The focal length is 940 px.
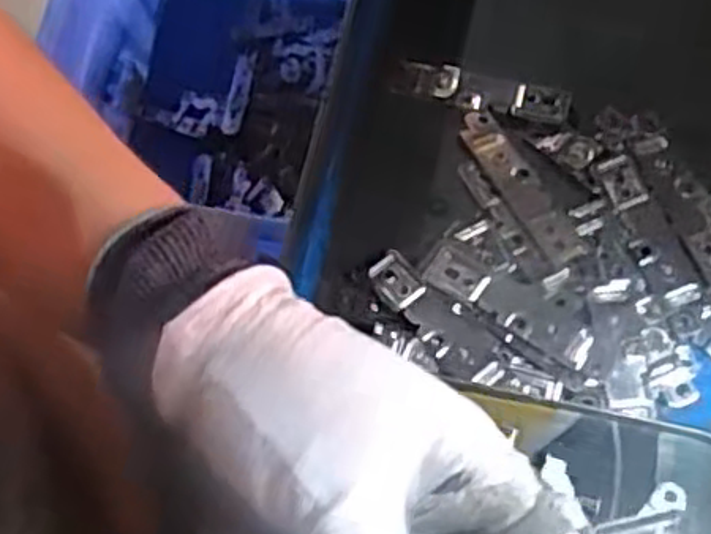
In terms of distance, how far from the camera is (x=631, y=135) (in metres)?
0.443

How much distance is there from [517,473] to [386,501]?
4.2cm

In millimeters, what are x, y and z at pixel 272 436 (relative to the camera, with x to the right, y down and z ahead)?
(-22, 46, 252)

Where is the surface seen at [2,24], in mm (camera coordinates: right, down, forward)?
(-131, -90, 353)

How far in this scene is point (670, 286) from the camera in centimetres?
41.2

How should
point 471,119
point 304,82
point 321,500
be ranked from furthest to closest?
point 304,82, point 471,119, point 321,500

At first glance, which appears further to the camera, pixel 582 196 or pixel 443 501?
pixel 582 196

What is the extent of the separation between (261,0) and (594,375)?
793 millimetres

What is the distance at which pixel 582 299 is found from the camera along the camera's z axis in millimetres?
409

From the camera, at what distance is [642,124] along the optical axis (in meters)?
0.448

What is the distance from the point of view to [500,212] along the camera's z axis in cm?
43.1

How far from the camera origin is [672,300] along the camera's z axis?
0.410 metres

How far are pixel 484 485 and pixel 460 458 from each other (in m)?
0.010

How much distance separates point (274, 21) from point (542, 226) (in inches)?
27.74

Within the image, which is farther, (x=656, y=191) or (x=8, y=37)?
(x=656, y=191)

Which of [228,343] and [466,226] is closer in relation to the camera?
[228,343]

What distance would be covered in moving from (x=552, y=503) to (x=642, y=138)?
231 mm

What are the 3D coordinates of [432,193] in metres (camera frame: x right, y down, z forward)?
(0.037, -0.035, 0.449)

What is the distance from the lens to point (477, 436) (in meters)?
0.269

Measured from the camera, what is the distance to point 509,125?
1.498 ft

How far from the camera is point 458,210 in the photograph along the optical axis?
43.9cm

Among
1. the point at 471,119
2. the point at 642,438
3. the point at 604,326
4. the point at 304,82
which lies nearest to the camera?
the point at 642,438

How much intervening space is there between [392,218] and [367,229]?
0.52 inches
